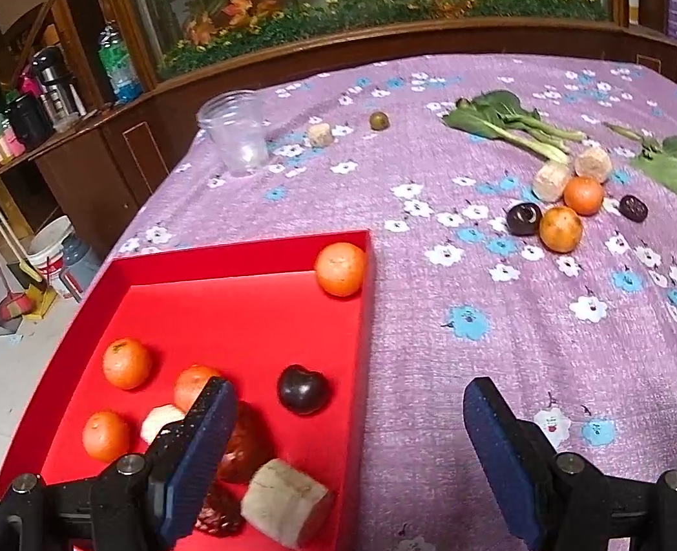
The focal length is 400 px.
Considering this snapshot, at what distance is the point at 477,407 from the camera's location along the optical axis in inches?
4.02

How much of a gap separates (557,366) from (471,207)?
0.534 ft

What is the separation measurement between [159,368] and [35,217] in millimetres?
2056

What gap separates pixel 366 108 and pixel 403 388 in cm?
43.8

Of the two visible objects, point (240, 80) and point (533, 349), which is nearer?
point (533, 349)

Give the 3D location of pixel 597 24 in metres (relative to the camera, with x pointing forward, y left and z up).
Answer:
(0.991, -0.924, 0.909)

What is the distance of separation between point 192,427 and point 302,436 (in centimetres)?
12.6

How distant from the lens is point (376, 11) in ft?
3.748

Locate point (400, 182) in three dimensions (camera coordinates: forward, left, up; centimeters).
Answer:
(36.8, -5.8, 8.9)

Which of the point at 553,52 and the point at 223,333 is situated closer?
the point at 223,333

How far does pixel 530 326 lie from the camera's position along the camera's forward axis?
0.716 ft

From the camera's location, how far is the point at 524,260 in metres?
0.262

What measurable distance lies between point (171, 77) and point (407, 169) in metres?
1.302

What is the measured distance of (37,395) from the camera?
21.8 centimetres

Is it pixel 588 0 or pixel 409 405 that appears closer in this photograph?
pixel 409 405

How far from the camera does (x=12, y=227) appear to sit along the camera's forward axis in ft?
5.065

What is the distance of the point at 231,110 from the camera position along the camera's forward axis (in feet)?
1.317

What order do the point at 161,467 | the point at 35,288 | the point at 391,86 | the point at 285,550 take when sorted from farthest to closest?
the point at 35,288
the point at 391,86
the point at 285,550
the point at 161,467

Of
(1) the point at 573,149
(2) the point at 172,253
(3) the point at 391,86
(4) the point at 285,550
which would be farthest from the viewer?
(3) the point at 391,86

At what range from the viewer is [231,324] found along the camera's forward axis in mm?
274

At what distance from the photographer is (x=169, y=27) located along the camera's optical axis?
1.178 meters

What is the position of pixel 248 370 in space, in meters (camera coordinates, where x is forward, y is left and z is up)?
(0.242, 0.057, -0.060)

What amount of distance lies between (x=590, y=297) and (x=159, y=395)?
29.5 cm
